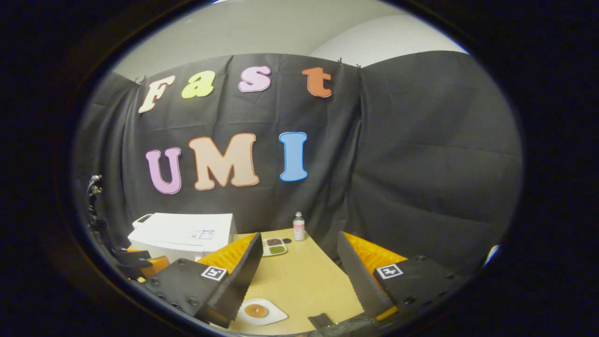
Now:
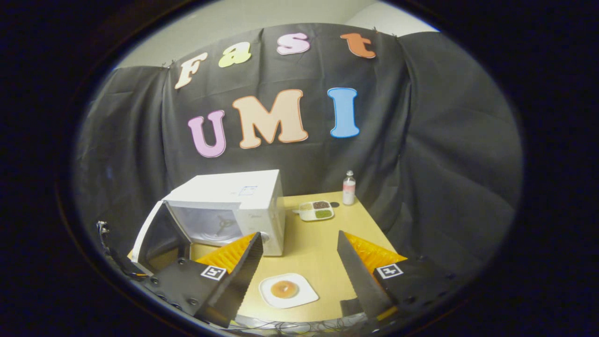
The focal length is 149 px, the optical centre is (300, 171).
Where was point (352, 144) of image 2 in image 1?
[300, 186]
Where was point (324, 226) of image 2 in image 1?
[279, 260]
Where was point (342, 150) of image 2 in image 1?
[291, 192]
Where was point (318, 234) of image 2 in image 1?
[275, 267]
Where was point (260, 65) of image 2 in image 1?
[220, 102]
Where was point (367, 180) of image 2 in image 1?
[315, 217]
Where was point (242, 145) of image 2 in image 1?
[197, 186]
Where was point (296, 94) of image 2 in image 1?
[250, 139]
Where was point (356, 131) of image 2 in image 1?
[304, 174]
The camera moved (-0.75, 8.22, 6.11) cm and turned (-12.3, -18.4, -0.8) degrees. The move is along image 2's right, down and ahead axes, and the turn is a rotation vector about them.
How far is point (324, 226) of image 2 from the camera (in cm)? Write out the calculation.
Same point in image 1: (279, 260)
Lens distortion: too large to triangulate
Estimated depth ≈ 58.2 cm
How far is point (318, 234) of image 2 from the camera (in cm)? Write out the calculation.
Same point in image 1: (275, 267)
Lens distortion: too large to triangulate
Estimated depth ≈ 53.8 cm
